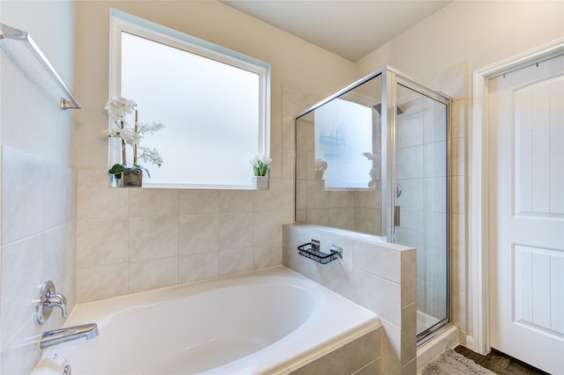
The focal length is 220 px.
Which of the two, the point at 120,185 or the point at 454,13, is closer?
the point at 120,185

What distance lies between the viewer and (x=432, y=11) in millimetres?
1756

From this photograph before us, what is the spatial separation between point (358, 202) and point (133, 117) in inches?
66.3

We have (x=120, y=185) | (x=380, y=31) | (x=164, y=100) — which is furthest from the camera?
(x=380, y=31)

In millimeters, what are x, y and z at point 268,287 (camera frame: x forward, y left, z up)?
(1588, 97, -708)

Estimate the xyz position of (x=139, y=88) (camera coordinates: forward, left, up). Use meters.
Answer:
(1.52, 0.96, 0.67)

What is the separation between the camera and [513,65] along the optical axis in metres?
1.39

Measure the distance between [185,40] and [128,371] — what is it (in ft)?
6.85

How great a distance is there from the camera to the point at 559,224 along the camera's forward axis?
1.26 metres

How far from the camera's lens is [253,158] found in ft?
5.93

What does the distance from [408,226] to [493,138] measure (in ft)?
2.71

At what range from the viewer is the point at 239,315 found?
5.02 ft

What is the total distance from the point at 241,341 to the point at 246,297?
26 centimetres

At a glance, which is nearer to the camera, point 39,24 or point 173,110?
point 39,24

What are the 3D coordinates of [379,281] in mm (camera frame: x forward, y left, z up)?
(1166, -506, -488)

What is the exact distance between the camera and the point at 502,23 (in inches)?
56.5

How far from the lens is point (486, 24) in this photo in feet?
4.92

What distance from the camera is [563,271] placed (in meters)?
1.24

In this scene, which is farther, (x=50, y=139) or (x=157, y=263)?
(x=157, y=263)

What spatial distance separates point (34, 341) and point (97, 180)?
2.64 ft

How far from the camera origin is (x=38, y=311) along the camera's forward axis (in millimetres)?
805

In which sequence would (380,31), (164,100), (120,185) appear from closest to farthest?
(120,185) → (164,100) → (380,31)

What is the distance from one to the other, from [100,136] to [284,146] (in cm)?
127
